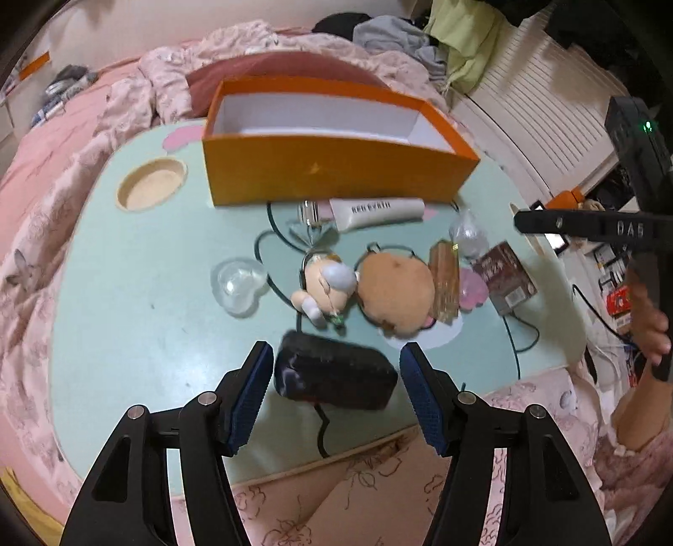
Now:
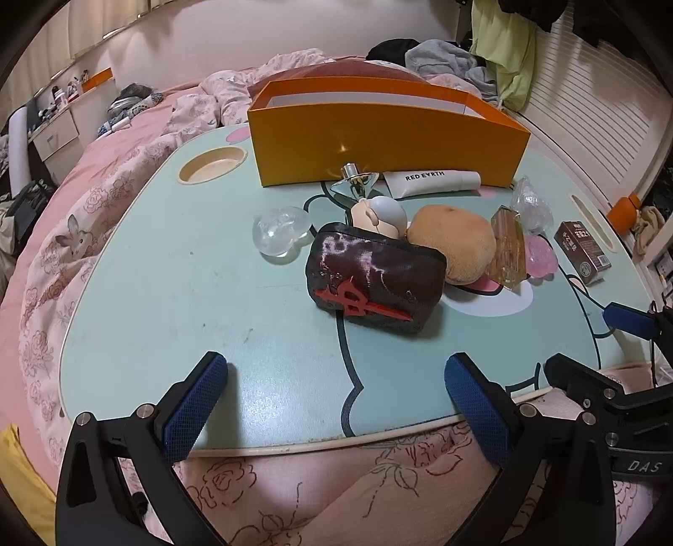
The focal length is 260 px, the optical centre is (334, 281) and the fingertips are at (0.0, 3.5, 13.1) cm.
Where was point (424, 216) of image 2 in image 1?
[371, 269]
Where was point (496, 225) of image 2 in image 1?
[435, 258]
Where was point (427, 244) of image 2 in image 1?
[374, 302]
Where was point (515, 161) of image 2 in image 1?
[461, 181]
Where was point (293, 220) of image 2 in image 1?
[250, 274]
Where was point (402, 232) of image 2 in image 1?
[352, 292]
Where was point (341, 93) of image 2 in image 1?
[290, 98]
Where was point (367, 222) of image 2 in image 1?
[320, 290]
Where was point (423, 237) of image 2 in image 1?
[371, 293]
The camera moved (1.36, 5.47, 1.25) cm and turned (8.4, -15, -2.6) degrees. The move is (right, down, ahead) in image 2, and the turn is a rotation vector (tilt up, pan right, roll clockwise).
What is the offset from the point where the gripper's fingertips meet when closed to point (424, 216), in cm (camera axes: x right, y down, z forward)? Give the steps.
Match in image 1: (371, 269)
Lens distortion: small
Without the rotation = (371, 269) rotated by (-8.4, 15, 2.6) degrees = (445, 311)
Parallax in y = 311 - 216 = 95 px
Pixels from centre = 311 - 281 = 30 px
Depth = (focal length · move down - pixels from centre · move ahead) / parallax = (260 · 5.47 - 30 · 1.25) / 95 = (1422.2 - 37.5) / 95 = 1384.7 / 95 = 14.6 cm
Right of the camera ≈ 5.4 cm
Down from the camera ≈ -3.9 cm
From the fingertips = (right, down, depth) - fingertips = (5.4, -3.9, 14.6) - (0.0, 3.5, 13.1) = (5.4, -7.4, 1.5) cm
Is that point where the fingertips would close? no
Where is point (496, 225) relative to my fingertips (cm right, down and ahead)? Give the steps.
Match in image 1: (435, 258)
Lens distortion: too large to triangulate
Depth ≈ 15.6 cm
Right of the camera ≈ 11.5 cm
Down from the camera ≈ -4.0 cm
From the fingertips = (right, down, depth) - fingertips = (11.5, -4.0, 15.6) - (0.0, 3.5, 13.1) = (11.5, -7.5, 2.5) cm
Is that point where the fingertips would close? no
